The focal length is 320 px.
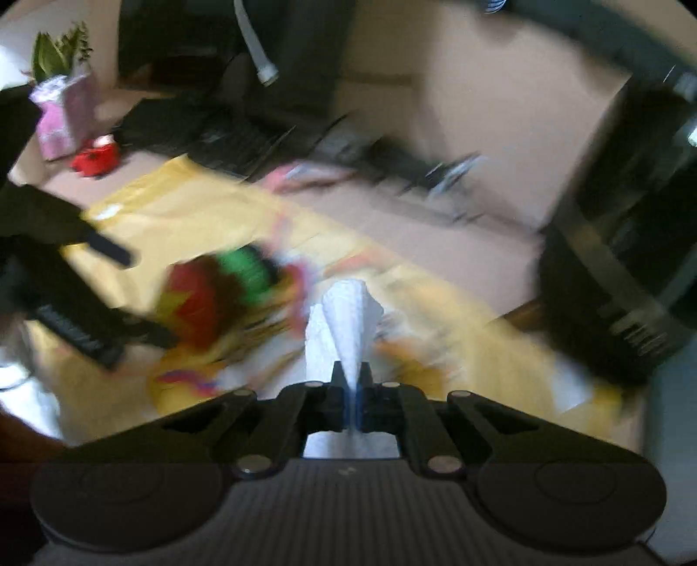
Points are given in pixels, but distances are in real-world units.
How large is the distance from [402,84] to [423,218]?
0.216 metres

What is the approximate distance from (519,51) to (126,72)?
820mm

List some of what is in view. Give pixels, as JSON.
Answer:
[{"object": "white wipe", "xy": [348, 314]}]

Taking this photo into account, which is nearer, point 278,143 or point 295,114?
point 295,114

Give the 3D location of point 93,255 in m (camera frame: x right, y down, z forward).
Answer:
(-0.312, -0.047, 0.306)

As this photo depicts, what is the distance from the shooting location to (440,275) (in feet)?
1.159

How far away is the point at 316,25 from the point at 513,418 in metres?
0.412

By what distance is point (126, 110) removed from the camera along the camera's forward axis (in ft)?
2.065

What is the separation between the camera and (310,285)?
31.5 cm

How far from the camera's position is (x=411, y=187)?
1.515 ft

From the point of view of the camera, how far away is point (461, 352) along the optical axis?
28.4 cm

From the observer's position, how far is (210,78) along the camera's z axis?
1.338ft

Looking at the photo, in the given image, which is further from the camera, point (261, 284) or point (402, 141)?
point (402, 141)

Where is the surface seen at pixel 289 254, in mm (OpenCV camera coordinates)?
(-63, -42, 339)

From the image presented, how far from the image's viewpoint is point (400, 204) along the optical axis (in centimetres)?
43.0

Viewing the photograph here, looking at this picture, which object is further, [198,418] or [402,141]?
[402,141]

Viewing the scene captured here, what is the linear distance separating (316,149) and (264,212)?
0.562 feet

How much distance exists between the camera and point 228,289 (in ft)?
0.781
